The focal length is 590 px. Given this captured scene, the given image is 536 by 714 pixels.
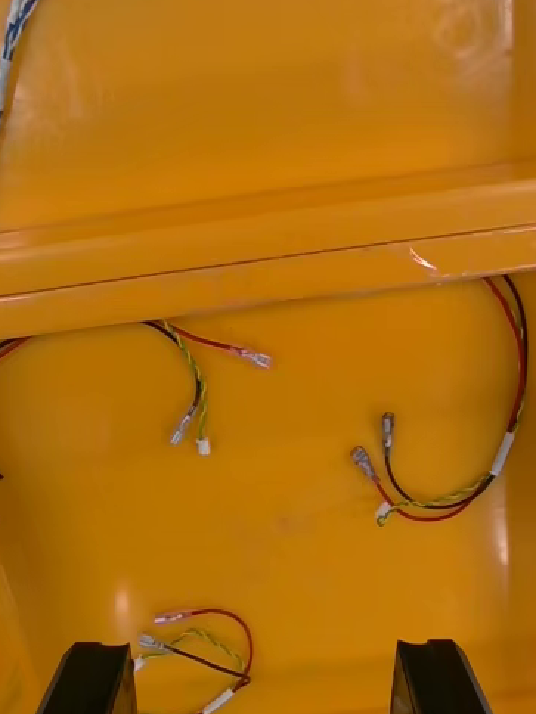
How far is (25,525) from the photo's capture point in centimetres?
30.2

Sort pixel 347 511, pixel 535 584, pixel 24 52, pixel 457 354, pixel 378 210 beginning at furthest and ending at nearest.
1. pixel 535 584
2. pixel 347 511
3. pixel 457 354
4. pixel 24 52
5. pixel 378 210

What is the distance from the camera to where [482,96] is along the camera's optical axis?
0.250 m

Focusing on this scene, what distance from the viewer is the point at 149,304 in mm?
206

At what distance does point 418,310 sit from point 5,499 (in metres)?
0.229

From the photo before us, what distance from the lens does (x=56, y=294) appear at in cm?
20.4

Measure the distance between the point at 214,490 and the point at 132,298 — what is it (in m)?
0.132

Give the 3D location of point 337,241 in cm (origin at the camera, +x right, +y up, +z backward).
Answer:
(2.4, 4.0, -20.3)

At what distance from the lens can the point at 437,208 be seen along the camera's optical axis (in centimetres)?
20.1

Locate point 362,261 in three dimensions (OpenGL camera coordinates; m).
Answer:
(0.033, 0.033, -0.205)

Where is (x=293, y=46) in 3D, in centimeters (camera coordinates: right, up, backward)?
(1.0, 12.7, -24.2)

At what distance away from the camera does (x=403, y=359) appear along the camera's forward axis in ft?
0.928

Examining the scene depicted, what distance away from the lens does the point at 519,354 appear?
0.930ft

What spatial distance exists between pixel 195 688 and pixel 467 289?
27.3 cm

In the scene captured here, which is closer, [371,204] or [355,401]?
[371,204]

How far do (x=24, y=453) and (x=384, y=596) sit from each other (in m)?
0.210

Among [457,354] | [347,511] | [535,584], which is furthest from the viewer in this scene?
[535,584]

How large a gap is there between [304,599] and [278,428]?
106 millimetres

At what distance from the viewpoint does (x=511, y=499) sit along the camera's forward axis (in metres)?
0.309

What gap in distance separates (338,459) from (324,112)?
0.164 metres

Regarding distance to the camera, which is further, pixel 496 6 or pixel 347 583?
pixel 347 583

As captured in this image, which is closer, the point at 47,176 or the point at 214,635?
the point at 47,176

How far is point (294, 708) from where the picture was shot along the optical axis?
345 millimetres
